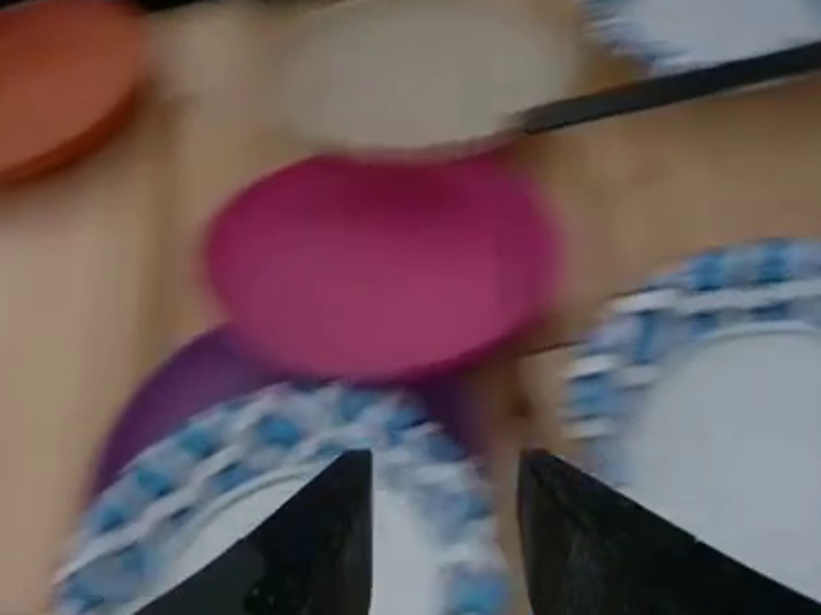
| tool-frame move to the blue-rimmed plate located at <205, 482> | Left: 10.0 cm / down: 11.6 cm / forward: 20.9 cm. |
